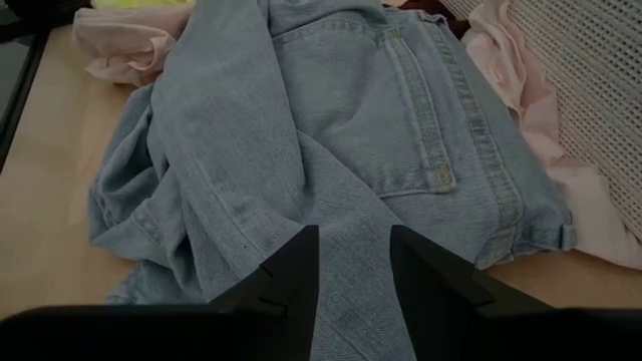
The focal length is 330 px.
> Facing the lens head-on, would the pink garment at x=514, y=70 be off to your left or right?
left
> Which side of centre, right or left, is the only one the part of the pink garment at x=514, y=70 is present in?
right
